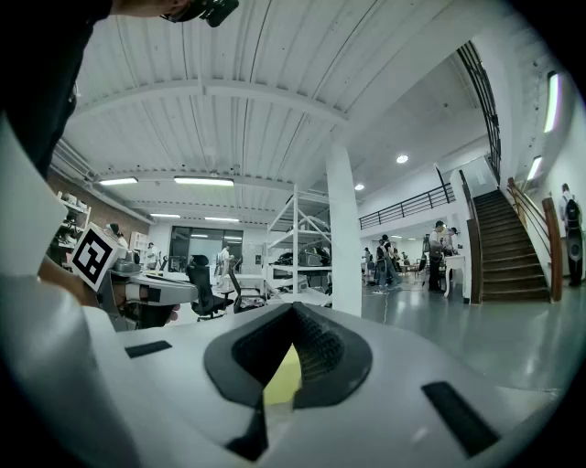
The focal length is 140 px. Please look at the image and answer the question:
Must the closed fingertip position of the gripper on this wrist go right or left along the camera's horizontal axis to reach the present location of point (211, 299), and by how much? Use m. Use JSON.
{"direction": "left", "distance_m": 1.111}

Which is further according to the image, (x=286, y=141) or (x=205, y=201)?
(x=205, y=201)

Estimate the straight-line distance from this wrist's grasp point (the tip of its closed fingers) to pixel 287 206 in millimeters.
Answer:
1817

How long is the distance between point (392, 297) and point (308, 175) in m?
3.239

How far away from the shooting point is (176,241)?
4501 millimetres

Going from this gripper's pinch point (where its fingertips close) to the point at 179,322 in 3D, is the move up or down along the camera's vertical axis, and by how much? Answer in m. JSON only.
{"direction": "down", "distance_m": 1.386}

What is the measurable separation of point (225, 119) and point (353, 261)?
2457mm

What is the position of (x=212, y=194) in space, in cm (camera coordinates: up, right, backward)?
(120.2, -234.6, -359.2)

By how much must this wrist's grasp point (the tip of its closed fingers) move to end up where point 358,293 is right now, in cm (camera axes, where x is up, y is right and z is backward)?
(-57.7, 70.3, -124.2)

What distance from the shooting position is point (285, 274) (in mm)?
5906

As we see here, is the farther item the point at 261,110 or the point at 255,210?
the point at 255,210

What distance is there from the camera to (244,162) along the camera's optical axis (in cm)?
239.6

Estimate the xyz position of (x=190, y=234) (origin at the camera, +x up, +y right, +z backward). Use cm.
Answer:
(4.5, -403.1, -469.5)

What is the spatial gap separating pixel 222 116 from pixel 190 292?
2.249m

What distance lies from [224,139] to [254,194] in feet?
6.460

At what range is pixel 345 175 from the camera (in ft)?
5.272

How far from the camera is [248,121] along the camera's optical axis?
5.022 feet

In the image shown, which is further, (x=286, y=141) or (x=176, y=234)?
(x=176, y=234)

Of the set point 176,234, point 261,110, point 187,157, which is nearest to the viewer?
point 261,110

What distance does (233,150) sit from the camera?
2062mm

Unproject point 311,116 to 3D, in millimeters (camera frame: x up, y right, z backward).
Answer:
(1586, 238, -1496)

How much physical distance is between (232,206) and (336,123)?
13.343ft

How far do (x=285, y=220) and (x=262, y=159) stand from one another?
4.070ft

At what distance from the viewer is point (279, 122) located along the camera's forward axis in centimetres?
158.5

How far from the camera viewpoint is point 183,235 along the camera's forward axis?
460.4 centimetres

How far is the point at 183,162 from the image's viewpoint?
2.124 meters

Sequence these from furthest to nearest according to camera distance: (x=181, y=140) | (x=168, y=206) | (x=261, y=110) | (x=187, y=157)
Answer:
1. (x=168, y=206)
2. (x=187, y=157)
3. (x=181, y=140)
4. (x=261, y=110)
